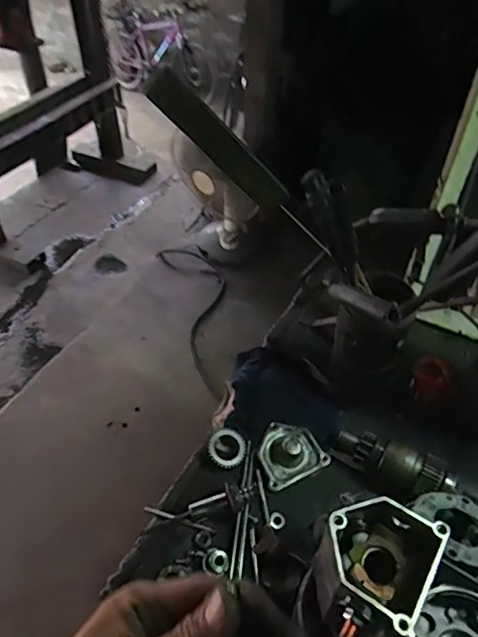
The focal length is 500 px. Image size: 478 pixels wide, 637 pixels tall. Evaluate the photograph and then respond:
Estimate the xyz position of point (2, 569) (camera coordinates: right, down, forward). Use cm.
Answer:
(-66.6, 70.9, 140.3)

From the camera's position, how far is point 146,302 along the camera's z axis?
6.671 feet

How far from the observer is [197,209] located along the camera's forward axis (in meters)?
2.545

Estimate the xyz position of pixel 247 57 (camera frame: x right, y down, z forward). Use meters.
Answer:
(0.035, -1.014, 1.931)

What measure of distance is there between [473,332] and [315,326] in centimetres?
22.7

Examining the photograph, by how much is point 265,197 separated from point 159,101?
0.128m

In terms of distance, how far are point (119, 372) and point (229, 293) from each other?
1.864ft

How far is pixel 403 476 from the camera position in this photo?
1.819 ft

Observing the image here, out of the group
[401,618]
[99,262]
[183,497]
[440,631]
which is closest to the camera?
[401,618]

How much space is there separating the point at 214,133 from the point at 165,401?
1.385m

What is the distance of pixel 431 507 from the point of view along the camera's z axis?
1.465ft

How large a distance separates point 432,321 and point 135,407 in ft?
3.903

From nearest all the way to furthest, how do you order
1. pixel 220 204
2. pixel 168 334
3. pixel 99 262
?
pixel 168 334 < pixel 220 204 < pixel 99 262

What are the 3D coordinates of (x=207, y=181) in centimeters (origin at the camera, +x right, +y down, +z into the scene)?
(-12.5, -53.8, 194.7)

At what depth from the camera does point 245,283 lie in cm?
221.6

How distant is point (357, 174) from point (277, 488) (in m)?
2.104

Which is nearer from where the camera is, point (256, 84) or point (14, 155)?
point (256, 84)

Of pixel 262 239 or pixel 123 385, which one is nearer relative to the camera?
pixel 123 385

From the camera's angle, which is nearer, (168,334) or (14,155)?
(168,334)

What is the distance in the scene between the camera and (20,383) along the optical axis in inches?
80.82

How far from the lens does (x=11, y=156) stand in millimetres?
2400

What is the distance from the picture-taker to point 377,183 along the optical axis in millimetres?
2444

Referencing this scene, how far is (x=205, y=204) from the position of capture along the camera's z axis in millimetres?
2516
